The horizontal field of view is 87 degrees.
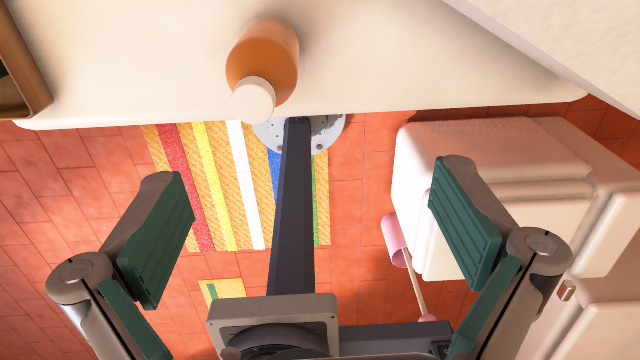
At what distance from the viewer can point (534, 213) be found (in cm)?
96.6

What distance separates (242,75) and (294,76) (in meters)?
0.045

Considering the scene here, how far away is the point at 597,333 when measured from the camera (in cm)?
125.8

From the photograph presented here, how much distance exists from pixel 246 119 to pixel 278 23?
13.2cm

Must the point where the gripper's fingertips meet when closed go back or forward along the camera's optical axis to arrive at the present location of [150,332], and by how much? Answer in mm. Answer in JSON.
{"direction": "back", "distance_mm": 61}

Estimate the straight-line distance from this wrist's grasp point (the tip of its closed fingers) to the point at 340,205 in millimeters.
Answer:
1458

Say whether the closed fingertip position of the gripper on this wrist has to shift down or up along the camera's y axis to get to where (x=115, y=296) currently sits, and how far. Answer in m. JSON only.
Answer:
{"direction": "down", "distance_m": 0.026}

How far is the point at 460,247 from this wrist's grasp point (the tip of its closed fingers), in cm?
5.9

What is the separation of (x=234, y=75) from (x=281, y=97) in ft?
0.130

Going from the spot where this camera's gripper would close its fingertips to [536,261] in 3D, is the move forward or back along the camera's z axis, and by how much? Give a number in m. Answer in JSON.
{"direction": "back", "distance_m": 0.051}

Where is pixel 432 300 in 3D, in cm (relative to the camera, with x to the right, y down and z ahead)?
(67.3, 72.1, 204.1)

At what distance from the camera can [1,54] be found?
12.28 inches

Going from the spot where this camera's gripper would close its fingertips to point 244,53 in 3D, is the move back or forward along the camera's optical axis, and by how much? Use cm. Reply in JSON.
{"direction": "forward", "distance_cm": 12.3}

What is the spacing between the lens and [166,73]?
1.200 feet

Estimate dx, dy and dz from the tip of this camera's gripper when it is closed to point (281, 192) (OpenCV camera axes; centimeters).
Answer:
(-9.3, 2.8, 72.1)

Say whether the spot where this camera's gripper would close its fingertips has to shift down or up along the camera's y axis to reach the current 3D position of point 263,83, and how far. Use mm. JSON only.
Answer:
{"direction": "up", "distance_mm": 68}

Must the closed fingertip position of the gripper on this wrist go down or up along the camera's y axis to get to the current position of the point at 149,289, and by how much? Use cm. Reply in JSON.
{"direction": "down", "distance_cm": 3.0}

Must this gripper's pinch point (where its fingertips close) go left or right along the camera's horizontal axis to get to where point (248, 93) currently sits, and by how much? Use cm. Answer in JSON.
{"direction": "left", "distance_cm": 4.4}

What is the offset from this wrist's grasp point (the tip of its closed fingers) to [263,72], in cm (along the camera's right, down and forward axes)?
(-3.8, -8.2, 11.5)

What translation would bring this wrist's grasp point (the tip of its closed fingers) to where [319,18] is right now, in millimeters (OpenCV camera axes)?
(3, -164, 204)
